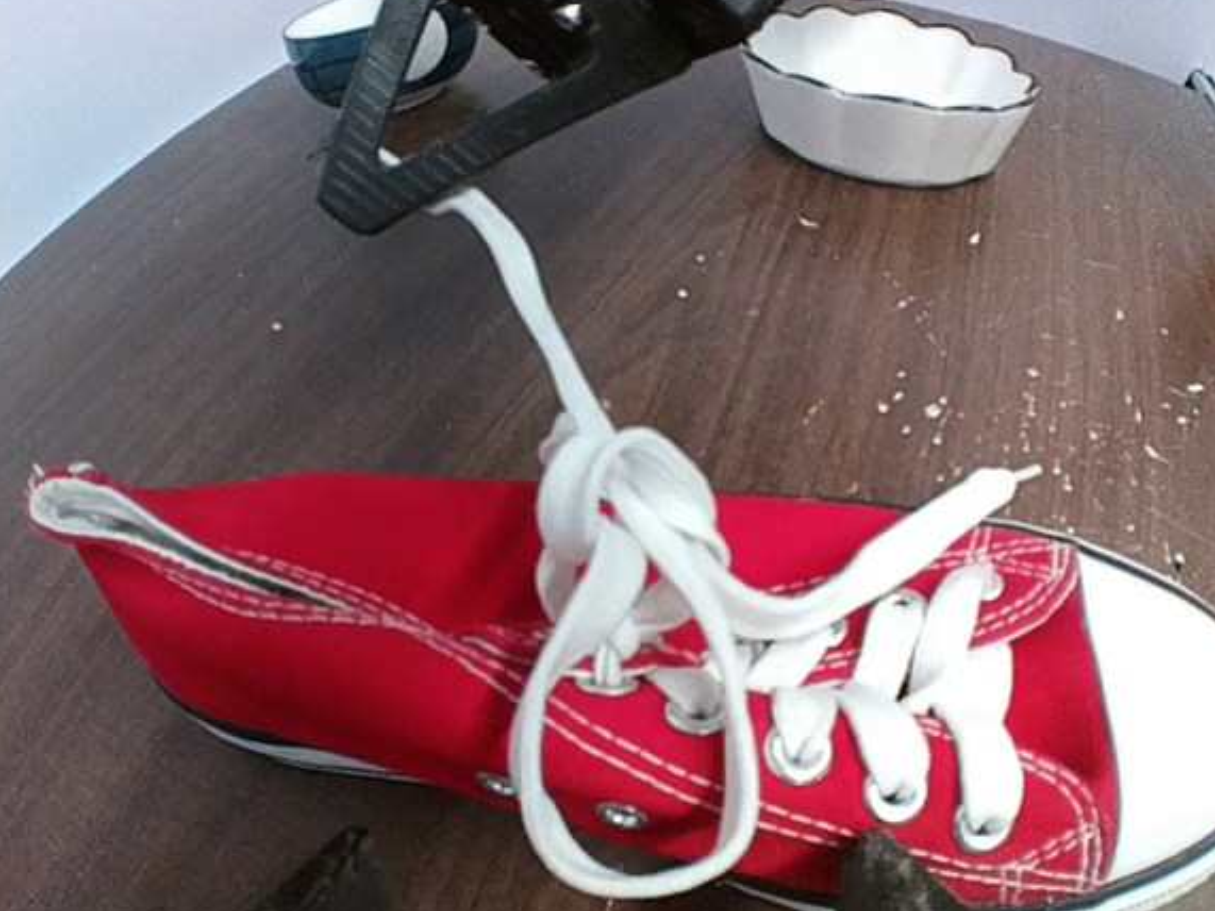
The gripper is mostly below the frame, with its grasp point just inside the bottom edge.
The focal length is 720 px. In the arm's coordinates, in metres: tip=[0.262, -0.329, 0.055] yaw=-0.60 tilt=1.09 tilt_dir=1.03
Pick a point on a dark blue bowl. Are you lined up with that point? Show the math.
Dark blue bowl: at (326, 39)
Going straight down, the gripper lands at: (637, 904)
Offset right in the picture ≈ -0.146 m
Offset up in the picture ≈ 0.353 m
Picture right, in the arm's axes = (cos(yaw), sin(yaw)) = (cos(-0.60), sin(-0.60)) = (0.825, -0.565)
Picture up, in the arm's axes = (-sin(yaw), cos(yaw)) = (0.565, 0.825)
Move = offset right · picture right + offset up · picture up = -0.146 · (0.825, -0.565) + 0.353 · (0.565, 0.825) = (0.079, 0.374) m
New position = tip + move = (0.262, -0.329) + (0.079, 0.374) = (0.341, 0.045) m
Length of the move = √(0.079² + 0.374²) = 0.382 m
Lined up (within 0.02 m)? 0.382 ≥ 0.02, so no
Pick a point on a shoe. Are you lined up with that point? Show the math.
Shoe: at (733, 688)
Going straight down, the gripper lands at: (637, 904)
Offset right in the picture ≈ 0.018 m
Offset up in the picture ≈ 0.023 m
Picture right, in the arm's axes = (cos(yaw), sin(yaw)) = (cos(-0.60), sin(-0.60)) = (0.825, -0.565)
Picture up, in the arm's axes = (-sin(yaw), cos(yaw)) = (0.565, 0.825)
Move = offset right · picture right + offset up · picture up = 0.018 · (0.825, -0.565) + 0.023 · (0.565, 0.825) = (0.028, 0.009) m
New position = tip + move = (0.262, -0.329) + (0.028, 0.009) = (0.290, -0.320) m
Length of the move = √(0.028² + 0.009²) = 0.029 m
Lined up (within 0.02 m)? 0.029 ≥ 0.02, so no
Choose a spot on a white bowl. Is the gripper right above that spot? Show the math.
White bowl: at (884, 98)
Going straight down, the gripper lands at: (637, 904)
Offset right in the picture ≈ 0.102 m
Offset up in the picture ≈ 0.244 m
Picture right, in the arm's axes = (cos(yaw), sin(yaw)) = (cos(-0.60), sin(-0.60)) = (0.825, -0.565)
Picture up, in the arm's axes = (-sin(yaw), cos(yaw)) = (0.565, 0.825)
Move = offset right · picture right + offset up · picture up = 0.102 · (0.825, -0.565) + 0.244 · (0.565, 0.825) = (0.222, 0.144) m
New position = tip + move = (0.262, -0.329) + (0.222, 0.144) = (0.484, -0.185) m
Length of the move = √(0.222² + 0.144²) = 0.265 m
Lined up (within 0.02 m)? 0.265 ≥ 0.02, so no
